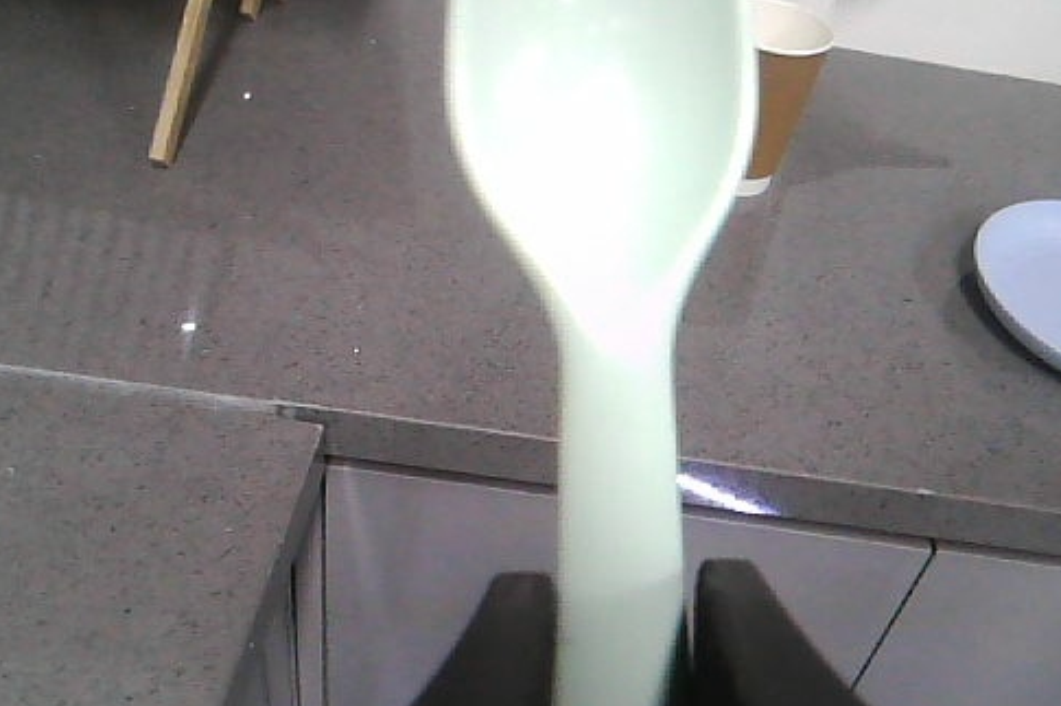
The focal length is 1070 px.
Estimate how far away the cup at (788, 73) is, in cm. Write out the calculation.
True size ~ 11.8 cm
Opposite edges: (781, 161), (794, 4)
Size in pixels = sqrt((794 - 781)**2 + (161 - 4)**2) = 158 px
Depth = focal length * true size / size in pixels = 1070 * 11.8 / 158 = 79.9 cm
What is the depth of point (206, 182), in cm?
76.3
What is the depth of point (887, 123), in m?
0.990
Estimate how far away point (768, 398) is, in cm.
69.5
